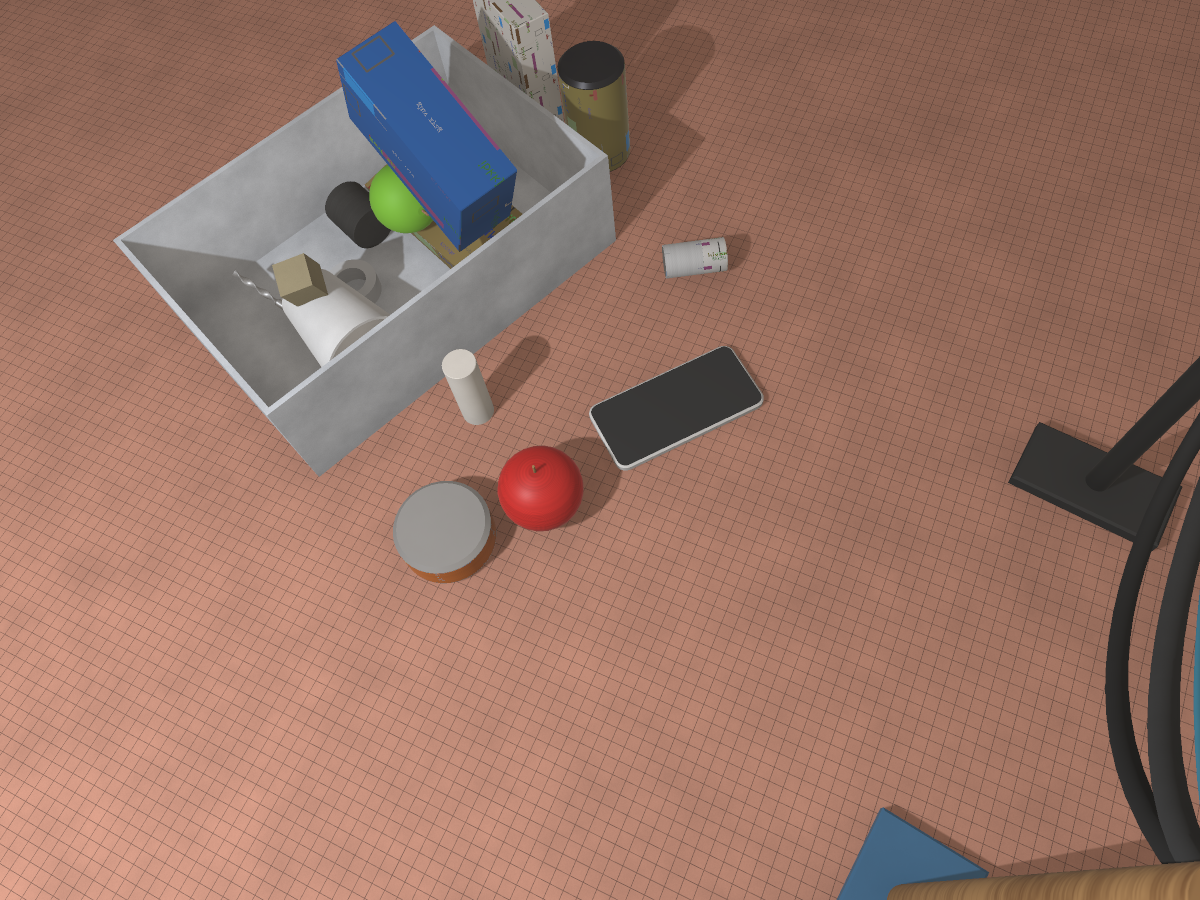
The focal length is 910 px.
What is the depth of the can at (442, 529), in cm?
81.0
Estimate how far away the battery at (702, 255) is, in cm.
88.2
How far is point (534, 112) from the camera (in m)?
0.88
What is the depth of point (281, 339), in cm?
91.5
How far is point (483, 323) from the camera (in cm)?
87.1
